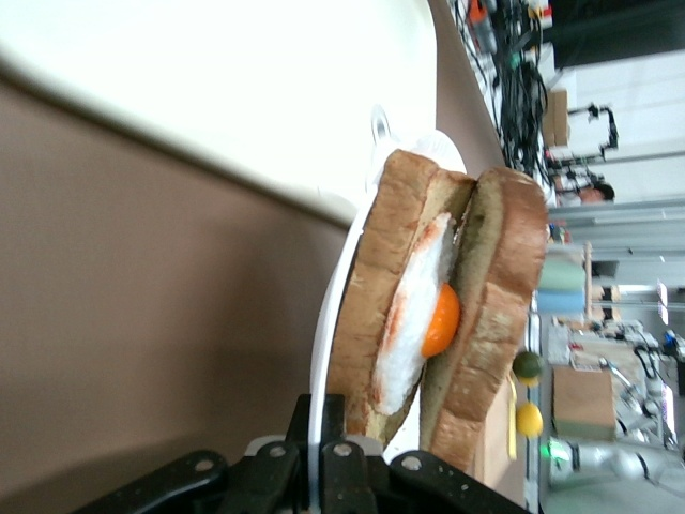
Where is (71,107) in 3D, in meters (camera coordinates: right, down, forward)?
(-0.089, -0.050, 0.133)

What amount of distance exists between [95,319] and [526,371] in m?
0.899

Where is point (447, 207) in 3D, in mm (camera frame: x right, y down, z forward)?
(44, -23, 177)

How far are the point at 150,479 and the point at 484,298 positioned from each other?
0.123 meters

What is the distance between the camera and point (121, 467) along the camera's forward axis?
148 millimetres

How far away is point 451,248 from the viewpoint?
17.8cm

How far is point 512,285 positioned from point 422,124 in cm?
31.1

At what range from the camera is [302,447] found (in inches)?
4.97

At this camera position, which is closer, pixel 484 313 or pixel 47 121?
pixel 47 121

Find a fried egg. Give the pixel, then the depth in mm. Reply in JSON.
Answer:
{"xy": [440, 321], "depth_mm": 170}

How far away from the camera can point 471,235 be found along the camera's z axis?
6.97 inches

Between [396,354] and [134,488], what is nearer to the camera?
[134,488]

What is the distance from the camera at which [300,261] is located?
24.6 cm

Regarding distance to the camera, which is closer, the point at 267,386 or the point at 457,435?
the point at 457,435

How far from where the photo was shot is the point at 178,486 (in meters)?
0.101

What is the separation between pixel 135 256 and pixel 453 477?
130mm

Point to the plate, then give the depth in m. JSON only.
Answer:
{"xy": [324, 321], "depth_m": 0.148}

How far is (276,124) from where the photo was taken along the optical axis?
0.223 metres

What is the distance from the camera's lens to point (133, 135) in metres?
0.152
